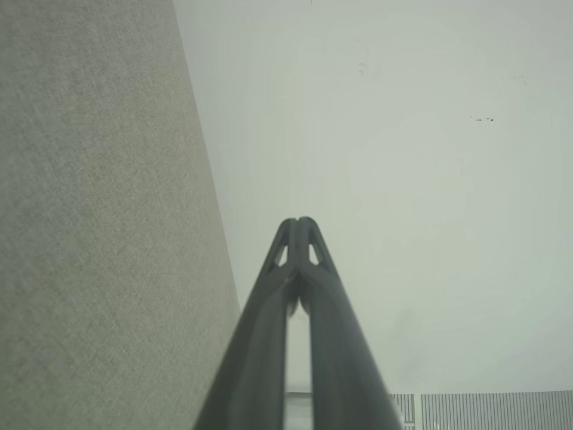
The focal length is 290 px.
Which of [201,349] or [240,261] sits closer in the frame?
[201,349]

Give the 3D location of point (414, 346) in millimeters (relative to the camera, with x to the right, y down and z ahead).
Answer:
(415, 426, 931)

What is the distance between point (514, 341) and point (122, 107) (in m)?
1.194

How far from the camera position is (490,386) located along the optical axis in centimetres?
99.0

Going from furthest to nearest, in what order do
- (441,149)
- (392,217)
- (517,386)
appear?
(517,386) → (392,217) → (441,149)

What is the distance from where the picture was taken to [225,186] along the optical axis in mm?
685

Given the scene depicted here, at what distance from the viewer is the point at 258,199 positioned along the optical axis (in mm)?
700

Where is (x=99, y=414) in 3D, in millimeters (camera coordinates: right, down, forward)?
(-124, 132, 202)

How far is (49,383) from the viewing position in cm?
16.6

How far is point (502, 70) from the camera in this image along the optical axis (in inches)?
19.87

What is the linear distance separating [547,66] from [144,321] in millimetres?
754

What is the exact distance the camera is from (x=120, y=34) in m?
0.221

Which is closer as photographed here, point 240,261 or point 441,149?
point 441,149

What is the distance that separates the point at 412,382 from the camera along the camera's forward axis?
3.299 ft

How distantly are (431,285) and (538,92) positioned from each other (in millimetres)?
557

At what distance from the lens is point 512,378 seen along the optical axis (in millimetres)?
967

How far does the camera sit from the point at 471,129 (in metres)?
0.572

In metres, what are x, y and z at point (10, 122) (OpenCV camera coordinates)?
(-0.129, -0.044, 0.141)

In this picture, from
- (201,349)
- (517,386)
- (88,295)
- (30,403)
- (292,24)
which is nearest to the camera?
(30,403)

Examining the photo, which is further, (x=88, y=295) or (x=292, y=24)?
(x=292, y=24)

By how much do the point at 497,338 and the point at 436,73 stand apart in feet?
2.802

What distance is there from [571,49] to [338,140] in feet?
1.535

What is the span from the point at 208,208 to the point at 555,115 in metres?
0.704
